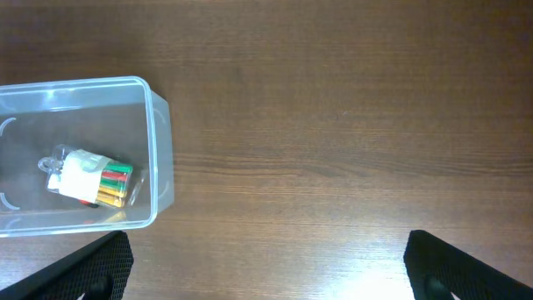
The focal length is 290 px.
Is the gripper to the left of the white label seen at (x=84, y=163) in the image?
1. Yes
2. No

2. No

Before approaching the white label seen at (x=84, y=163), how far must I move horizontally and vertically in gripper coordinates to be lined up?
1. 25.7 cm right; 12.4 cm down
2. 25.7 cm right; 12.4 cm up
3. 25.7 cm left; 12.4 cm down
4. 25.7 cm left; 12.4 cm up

3. 25.7 cm left; 12.4 cm down

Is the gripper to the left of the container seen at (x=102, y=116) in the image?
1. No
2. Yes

1. No

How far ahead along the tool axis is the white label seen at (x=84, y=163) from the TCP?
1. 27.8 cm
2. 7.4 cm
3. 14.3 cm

1. 27.8 cm

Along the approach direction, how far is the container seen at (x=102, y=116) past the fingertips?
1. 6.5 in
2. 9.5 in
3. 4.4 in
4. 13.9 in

4. 13.9 in

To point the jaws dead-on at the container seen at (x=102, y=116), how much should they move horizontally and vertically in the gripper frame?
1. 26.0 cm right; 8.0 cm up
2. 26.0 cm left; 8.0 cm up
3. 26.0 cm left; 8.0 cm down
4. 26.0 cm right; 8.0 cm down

3. 26.0 cm left; 8.0 cm down

